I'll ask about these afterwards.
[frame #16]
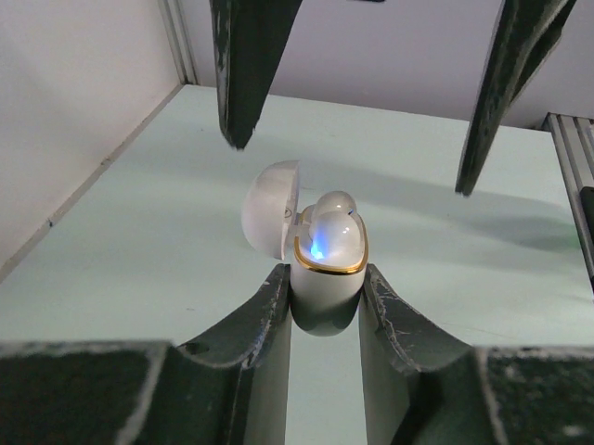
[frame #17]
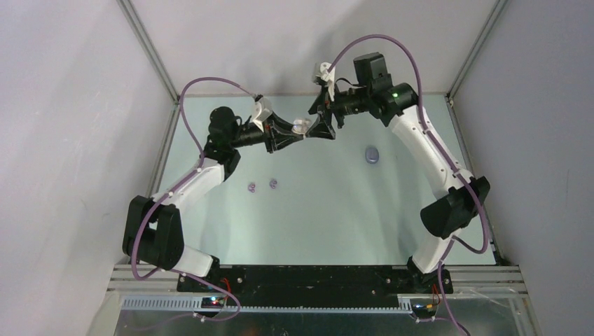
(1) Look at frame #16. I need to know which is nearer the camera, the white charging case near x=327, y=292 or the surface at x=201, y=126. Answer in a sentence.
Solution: In the depth comparison of the white charging case near x=327, y=292 and the surface at x=201, y=126, the closer one is the white charging case near x=327, y=292.
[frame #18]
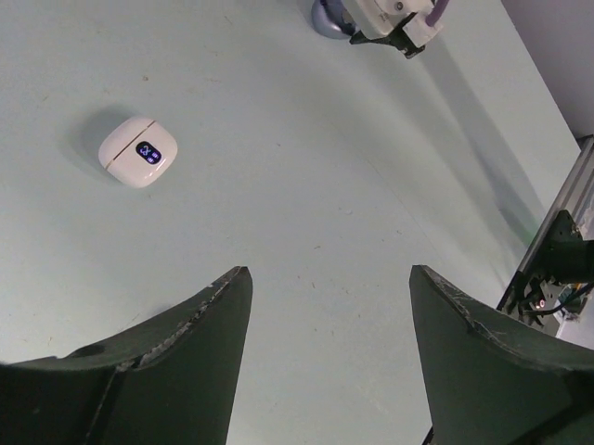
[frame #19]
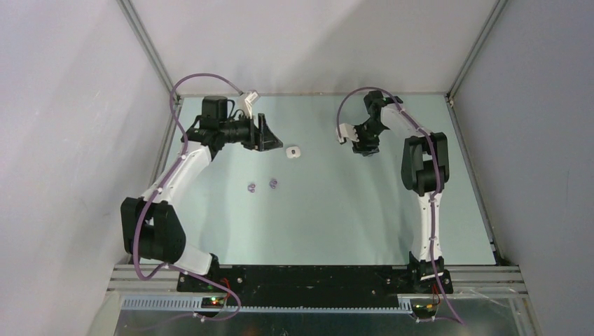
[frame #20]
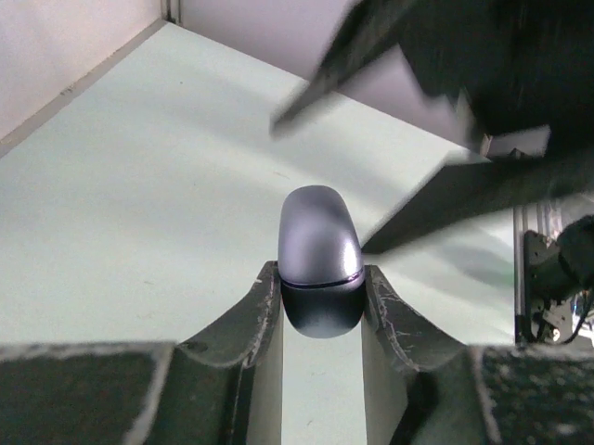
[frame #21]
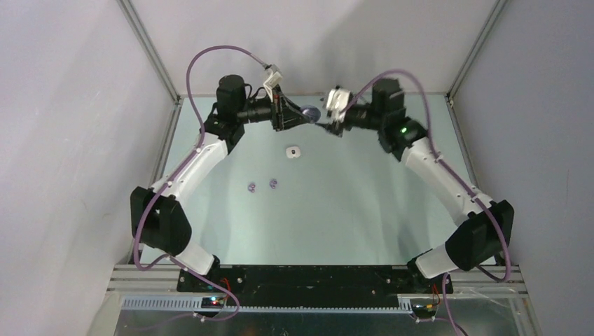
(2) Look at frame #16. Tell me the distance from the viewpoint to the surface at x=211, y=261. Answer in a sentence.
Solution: The distance from the camera to the surface at x=211, y=261 is 51.6 centimetres.
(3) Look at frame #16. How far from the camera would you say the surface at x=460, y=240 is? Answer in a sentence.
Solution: The surface at x=460, y=240 lies at roughly 51.7 centimetres from the camera.
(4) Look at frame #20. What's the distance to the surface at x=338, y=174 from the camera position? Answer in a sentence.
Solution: The distance from the camera to the surface at x=338, y=174 is 62.5 centimetres.
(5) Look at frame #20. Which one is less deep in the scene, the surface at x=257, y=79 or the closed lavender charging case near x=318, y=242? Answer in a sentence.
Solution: When the surface at x=257, y=79 and the closed lavender charging case near x=318, y=242 are compared by distance to the camera, the closer is the closed lavender charging case near x=318, y=242.
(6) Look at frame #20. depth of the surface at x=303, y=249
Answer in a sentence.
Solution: Relative to the camera, the surface at x=303, y=249 sits at a depth of 12.3 centimetres.
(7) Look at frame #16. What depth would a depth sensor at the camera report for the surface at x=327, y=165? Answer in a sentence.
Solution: The surface at x=327, y=165 appears at a camera distance of 63.5 centimetres.
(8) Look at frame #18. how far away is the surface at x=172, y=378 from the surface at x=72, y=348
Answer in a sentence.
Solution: distance from the surface at x=72, y=348 to the surface at x=172, y=378 is roughly 26.0 centimetres
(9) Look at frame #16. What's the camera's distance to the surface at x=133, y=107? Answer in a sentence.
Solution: Along the camera's viewing axis, the surface at x=133, y=107 is 73.2 centimetres out.
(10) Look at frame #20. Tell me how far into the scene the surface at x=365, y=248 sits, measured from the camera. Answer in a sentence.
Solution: The z-distance from the camera to the surface at x=365, y=248 is 17.1 centimetres.
